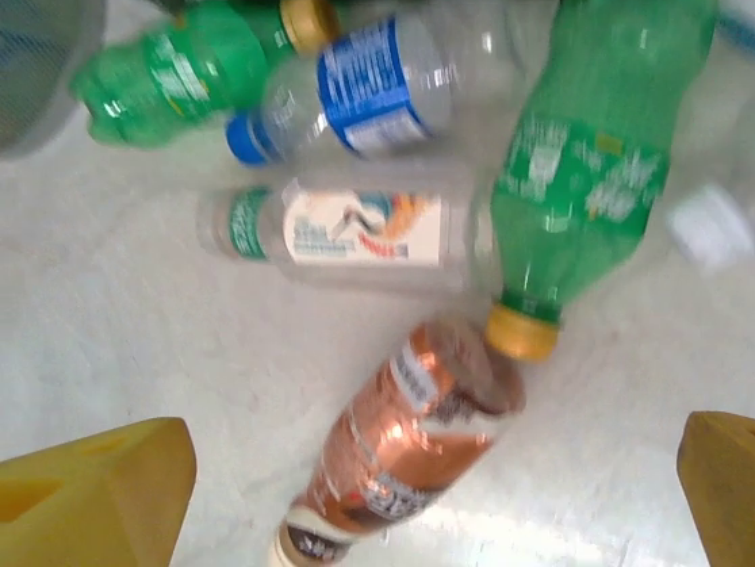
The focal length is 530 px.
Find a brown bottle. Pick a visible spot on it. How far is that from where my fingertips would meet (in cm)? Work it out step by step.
Where the fingertips would meet: pixel (435, 444), depth ~ 9.3 cm
Brown bottle: pixel (435, 407), depth ~ 20.5 cm
Forward = object depth - fingertip depth = 20.5 - 9.3 = 11.2 cm
Right of the fingertips ~ 0.2 cm
Down from the fingertips ~ 2.8 cm
Total distance = sqrt(forward**2 + right**2 + down**2) = sqrt(11.2**2 + 0.2**2 + 2.8**2) = 11.5 cm
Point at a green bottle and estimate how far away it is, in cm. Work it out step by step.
Pixel: (585, 173)
Opposite edges: (516, 128), (663, 181)
Apparent size = sqrt((663 - 516)**2 + (181 - 128)**2) = 156 px
Actual size ~ 5.9 cm
Distance from the camera = focal length * actual size / apparent size = 530 * 5.9 / 156 = 20.0 cm
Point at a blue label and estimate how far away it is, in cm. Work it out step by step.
Pixel: (371, 114)
Opposite edges: (350, 34), (383, 149)
Apparent size = sqrt((383 - 350)**2 + (149 - 34)**2) = 120 px
Actual size ~ 5.2 cm
Distance from the camera = focal length * actual size / apparent size = 530 * 5.2 / 120 = 23.0 cm
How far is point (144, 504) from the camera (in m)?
0.08
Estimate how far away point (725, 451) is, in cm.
7.9
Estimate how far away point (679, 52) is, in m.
0.19
